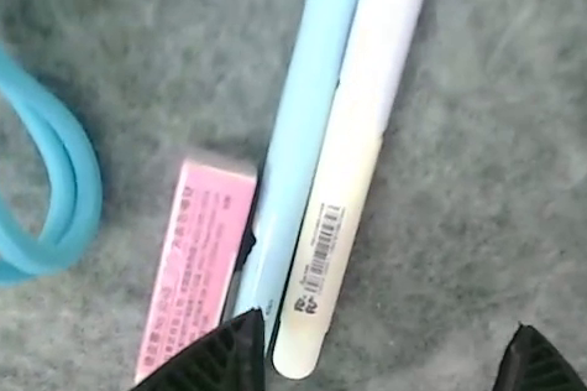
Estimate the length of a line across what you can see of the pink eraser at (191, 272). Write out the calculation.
Real size ≈ 1.7 cm
Edges: (159, 265), (233, 282)
Size in pixels = √((233 - 159)² + (282 - 265)²) = 76 px
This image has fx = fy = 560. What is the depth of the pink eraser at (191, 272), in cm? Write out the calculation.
Distance from the camera = focal length × real size / size in pixels = 560 × 1.7 / 76 = 12.5 cm
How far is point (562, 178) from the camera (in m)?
0.135
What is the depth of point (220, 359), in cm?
11.1
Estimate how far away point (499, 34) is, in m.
0.123
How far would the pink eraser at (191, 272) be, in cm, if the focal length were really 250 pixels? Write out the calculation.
Distance from the camera = focal length × real size / size in pixels = 250 × 1.7 / 76 = 5.6 cm
